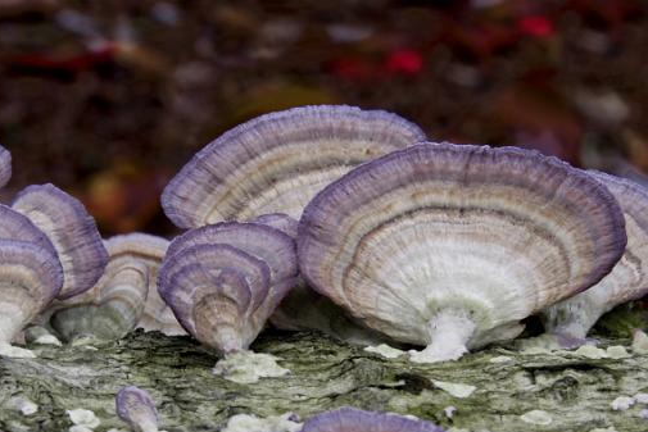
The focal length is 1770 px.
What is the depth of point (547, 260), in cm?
28.9
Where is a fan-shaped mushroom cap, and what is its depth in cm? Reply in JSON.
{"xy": [458, 241], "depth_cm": 29.0}
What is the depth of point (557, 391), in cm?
27.7
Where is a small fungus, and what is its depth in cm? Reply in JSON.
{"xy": [227, 281], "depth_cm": 28.3}
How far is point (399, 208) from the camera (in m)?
0.288
